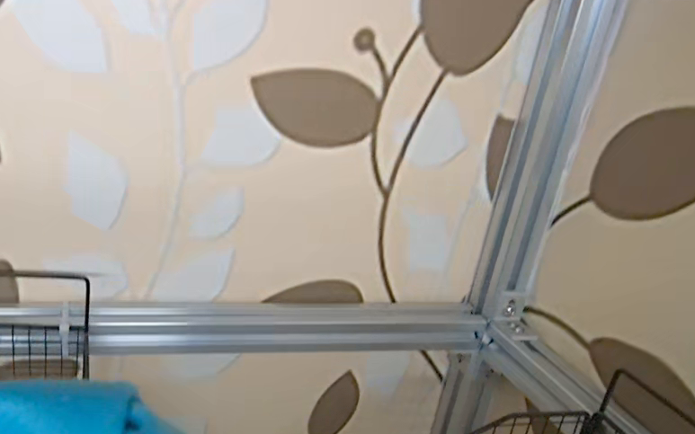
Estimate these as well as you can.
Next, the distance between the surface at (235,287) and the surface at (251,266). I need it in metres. ~0.022m.
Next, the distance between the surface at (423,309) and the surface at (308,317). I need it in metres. ~0.110m.
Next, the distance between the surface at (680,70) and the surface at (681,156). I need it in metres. ~0.054m.
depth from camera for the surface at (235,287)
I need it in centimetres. ~51.9cm.
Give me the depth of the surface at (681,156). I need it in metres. ~0.482m.
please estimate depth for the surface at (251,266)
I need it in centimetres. ~51.8cm.
